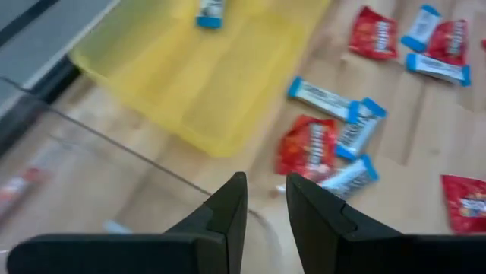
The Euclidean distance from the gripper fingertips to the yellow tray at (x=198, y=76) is 23 centimeters.
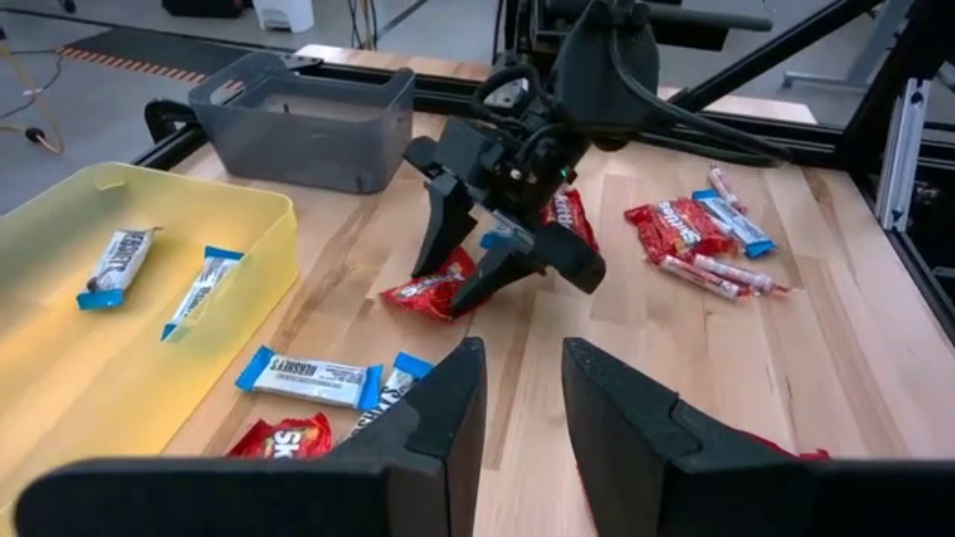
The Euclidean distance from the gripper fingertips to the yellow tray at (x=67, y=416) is 34 centimeters.
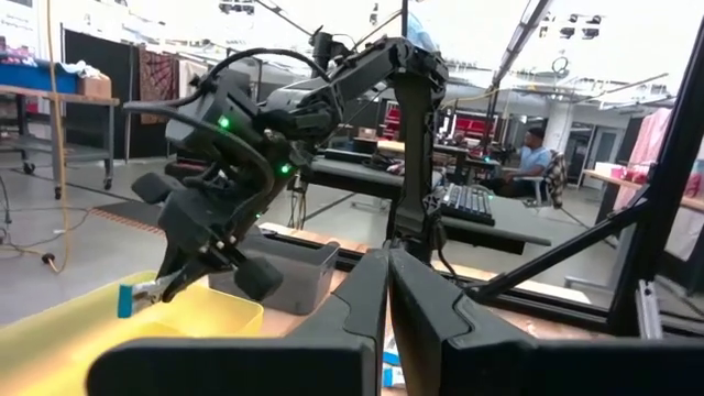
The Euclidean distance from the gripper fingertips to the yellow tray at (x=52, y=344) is 45 centimeters.
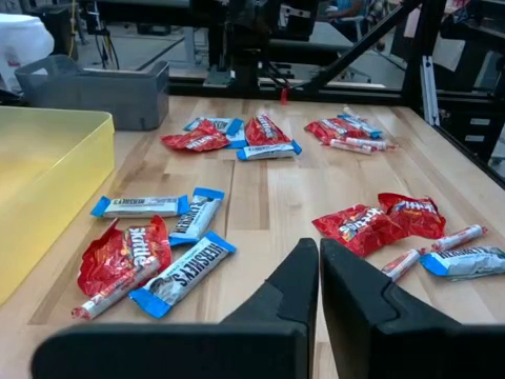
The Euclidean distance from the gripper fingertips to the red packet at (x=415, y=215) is 29 centimeters.
